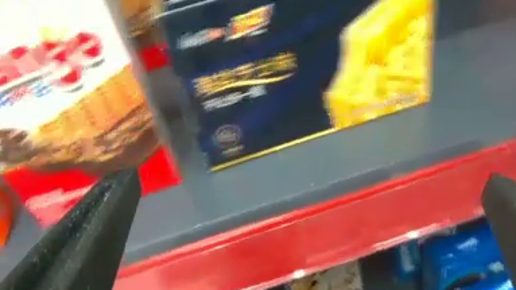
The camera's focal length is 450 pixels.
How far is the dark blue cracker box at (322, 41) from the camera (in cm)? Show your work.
Actual size ~ 15.7 cm
Edges: (184, 86), (433, 6)
Apparent size = sqrt((433 - 184)**2 + (86 - 6)**2) = 262 px
Distance from the camera = focal length * actual size / apparent size = 450 * 15.7 / 262 = 27.0 cm
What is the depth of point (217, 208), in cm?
27.9
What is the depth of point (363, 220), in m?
0.280
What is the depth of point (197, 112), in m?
0.269
